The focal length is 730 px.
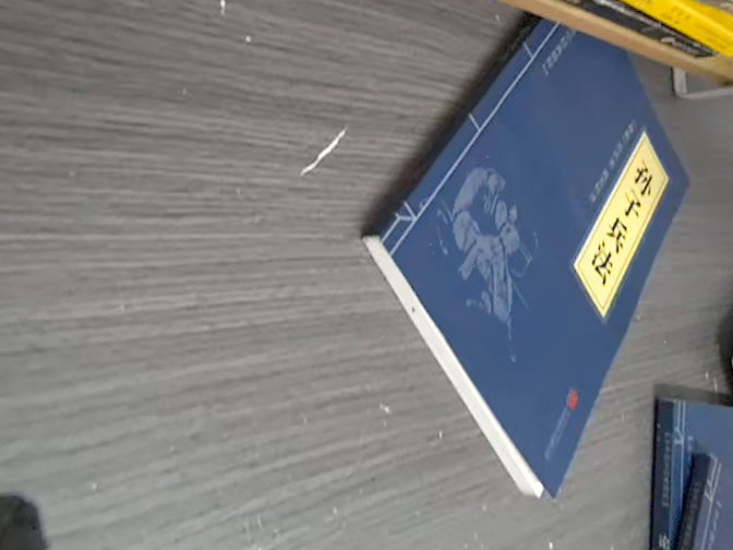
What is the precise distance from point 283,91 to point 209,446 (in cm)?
10.2

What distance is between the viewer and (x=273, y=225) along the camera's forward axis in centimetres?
23.2

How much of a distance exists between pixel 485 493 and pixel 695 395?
0.187 m

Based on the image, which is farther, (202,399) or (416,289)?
(416,289)

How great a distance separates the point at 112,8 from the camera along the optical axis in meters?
0.192

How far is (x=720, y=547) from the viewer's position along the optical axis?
39.9 centimetres

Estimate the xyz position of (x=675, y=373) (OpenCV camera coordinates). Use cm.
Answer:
(17.0, 4.7, 41.6)

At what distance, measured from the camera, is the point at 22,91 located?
17.9cm

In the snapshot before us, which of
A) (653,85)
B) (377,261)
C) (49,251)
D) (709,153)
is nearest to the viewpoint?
(49,251)

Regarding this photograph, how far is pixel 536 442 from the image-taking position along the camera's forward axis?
0.307 meters

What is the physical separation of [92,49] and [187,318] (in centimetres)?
7.4

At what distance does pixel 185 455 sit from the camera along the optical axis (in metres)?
0.216

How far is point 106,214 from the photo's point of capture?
0.196m

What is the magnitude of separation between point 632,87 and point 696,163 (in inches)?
3.78

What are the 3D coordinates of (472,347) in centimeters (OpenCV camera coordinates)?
(4.0, 2.3, 28.5)

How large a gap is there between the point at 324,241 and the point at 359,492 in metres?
0.079

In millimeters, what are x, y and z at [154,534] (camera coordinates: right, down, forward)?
(-56, 62, 212)

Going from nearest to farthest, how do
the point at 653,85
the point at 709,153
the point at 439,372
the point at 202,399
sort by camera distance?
the point at 202,399
the point at 439,372
the point at 653,85
the point at 709,153

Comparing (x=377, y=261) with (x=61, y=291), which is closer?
(x=61, y=291)

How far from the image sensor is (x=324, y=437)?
0.249m

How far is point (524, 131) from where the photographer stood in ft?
1.002

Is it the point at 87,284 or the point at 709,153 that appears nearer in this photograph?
the point at 87,284

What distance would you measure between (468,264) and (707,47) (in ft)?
0.542
